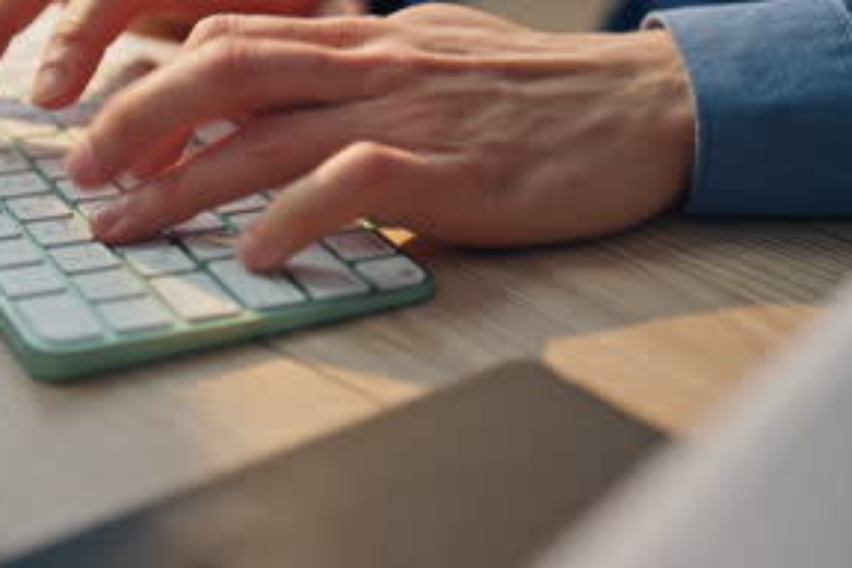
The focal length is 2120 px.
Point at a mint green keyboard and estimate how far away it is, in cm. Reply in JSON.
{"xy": [48, 223], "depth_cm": 65.4}
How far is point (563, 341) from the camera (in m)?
0.619
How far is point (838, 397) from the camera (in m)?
0.427
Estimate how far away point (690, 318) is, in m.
0.635
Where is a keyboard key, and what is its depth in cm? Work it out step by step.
Location: (255, 285)
Opposite edges: (208, 267), (303, 300)
Size in pixels = √((303 - 208)² + (300 - 267)²) = 101 px
Physical size ≈ 3.0 cm
Distance from the camera = focal length × physical size / size in pixels = 2120 × 3.0 / 101 = 63.0 cm
